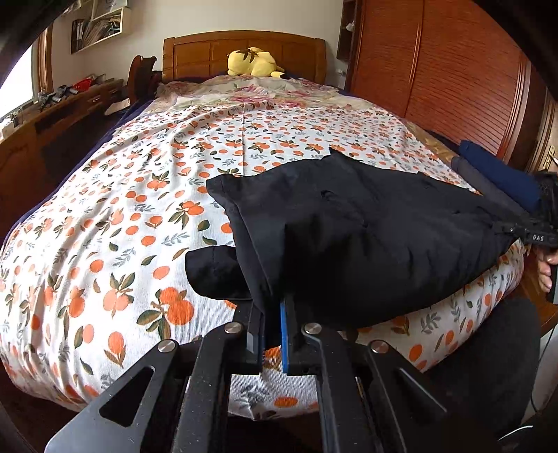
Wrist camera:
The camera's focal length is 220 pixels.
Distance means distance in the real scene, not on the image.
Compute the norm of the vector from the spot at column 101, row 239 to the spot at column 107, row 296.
About 10.6cm.

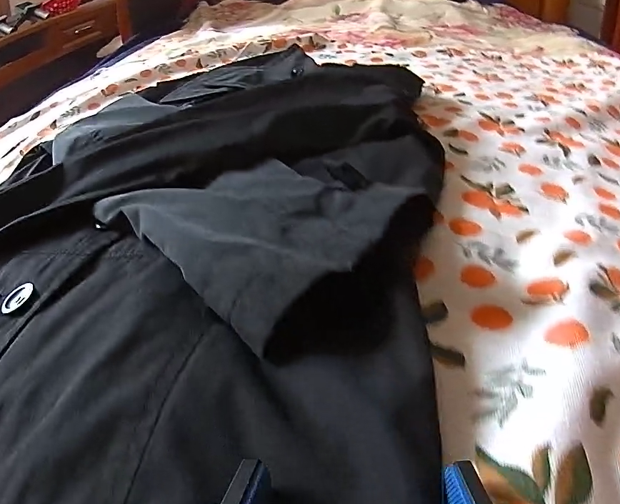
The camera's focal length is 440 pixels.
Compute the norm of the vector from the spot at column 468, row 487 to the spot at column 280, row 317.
About 8.8cm.

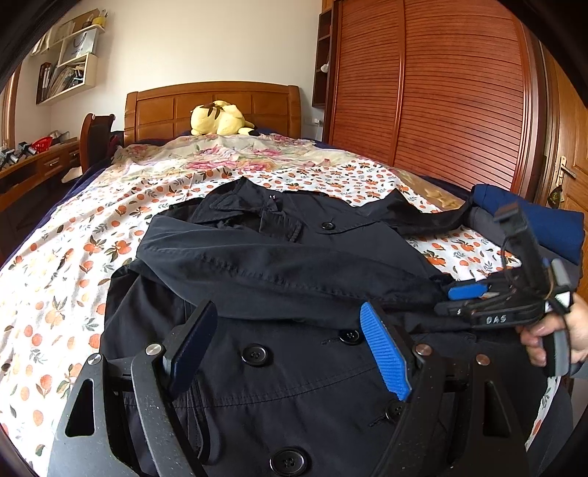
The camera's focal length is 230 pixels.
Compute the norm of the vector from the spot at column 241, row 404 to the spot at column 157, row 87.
About 188.1cm.

